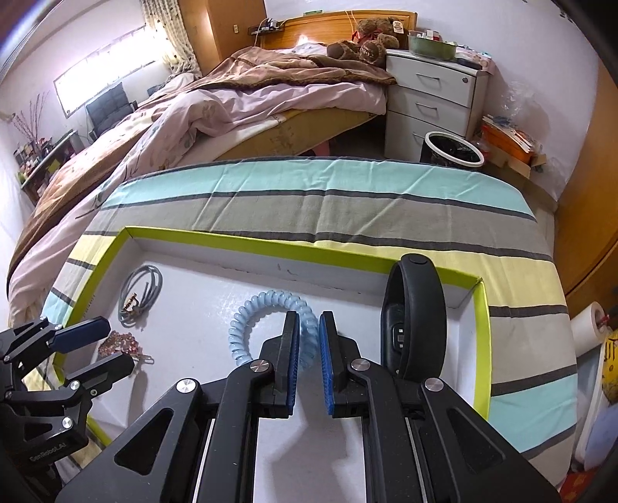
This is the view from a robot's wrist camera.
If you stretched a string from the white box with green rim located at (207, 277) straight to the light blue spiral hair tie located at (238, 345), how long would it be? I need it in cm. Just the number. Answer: 6.1
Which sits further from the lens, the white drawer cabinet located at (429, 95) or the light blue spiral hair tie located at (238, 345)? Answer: white drawer cabinet
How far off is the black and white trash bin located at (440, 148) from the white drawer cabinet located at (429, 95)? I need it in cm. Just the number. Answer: 23.9
